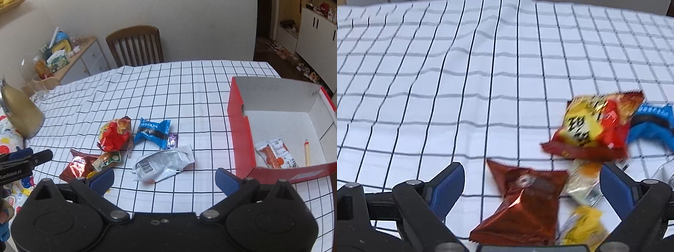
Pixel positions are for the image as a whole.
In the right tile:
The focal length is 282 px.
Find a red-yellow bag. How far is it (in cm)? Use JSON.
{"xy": [595, 126], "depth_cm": 26.8}
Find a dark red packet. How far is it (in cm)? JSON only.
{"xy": [526, 204], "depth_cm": 22.3}
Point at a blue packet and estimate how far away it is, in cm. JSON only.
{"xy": [652, 127], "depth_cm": 31.1}
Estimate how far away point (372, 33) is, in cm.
44.2
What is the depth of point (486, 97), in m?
0.363
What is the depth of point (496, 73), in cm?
39.6
